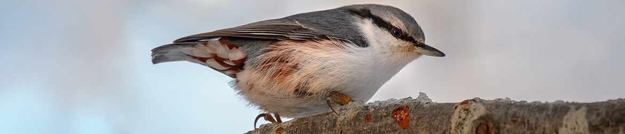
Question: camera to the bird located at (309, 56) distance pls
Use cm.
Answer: 20.0 centimeters

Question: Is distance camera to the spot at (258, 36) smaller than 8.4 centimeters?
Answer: No

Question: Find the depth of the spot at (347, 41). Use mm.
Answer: 205 millimeters

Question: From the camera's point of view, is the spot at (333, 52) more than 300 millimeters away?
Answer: No

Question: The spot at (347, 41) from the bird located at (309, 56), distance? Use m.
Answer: 0.019 meters

